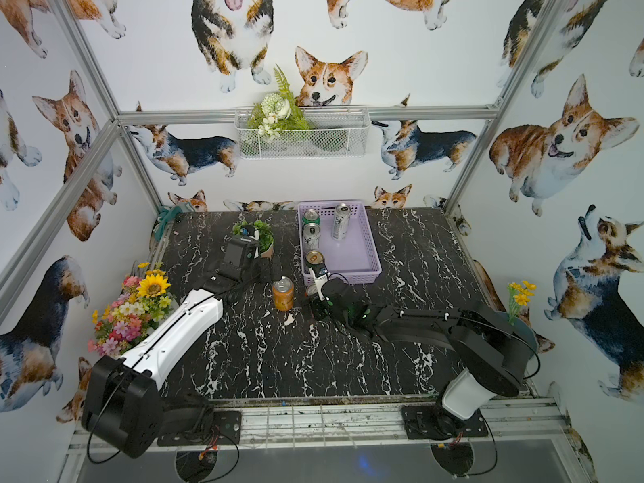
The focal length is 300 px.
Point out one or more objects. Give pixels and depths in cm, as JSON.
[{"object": "green soda can", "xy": [310, 215], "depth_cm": 107.4}]
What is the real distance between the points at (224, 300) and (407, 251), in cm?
77.3
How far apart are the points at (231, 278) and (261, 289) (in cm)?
39.1
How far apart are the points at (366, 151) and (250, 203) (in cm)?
51.8
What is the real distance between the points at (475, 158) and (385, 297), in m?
0.59
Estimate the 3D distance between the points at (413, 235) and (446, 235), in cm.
12.5
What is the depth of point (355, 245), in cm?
116.4
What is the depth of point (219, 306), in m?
0.55
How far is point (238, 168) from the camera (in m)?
1.12
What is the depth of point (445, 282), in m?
1.03
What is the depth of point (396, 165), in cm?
112.6
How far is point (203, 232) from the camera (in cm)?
118.2
